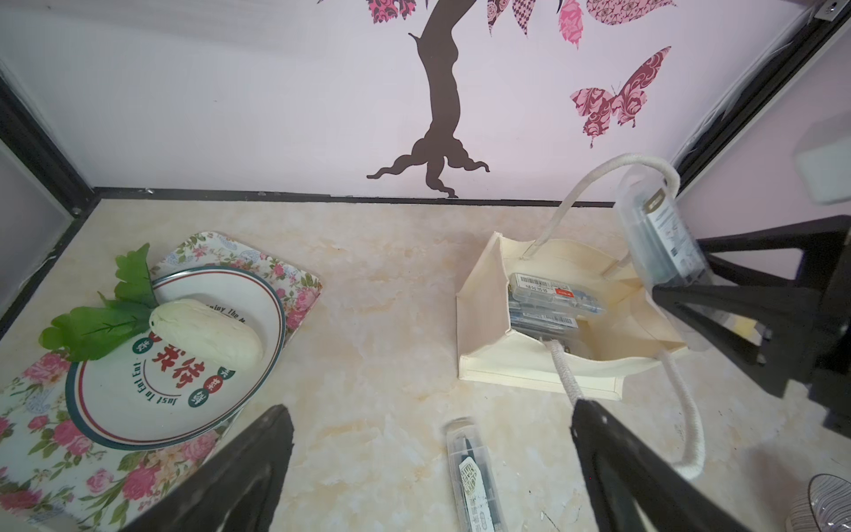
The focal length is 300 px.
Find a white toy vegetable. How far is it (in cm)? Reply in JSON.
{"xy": [207, 331], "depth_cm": 31.7}
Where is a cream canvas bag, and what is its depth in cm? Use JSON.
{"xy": [529, 369], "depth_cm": 37.4}
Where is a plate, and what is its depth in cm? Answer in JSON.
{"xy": [138, 404], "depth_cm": 30.5}
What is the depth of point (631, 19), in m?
0.473
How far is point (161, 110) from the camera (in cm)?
42.8
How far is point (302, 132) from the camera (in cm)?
49.2
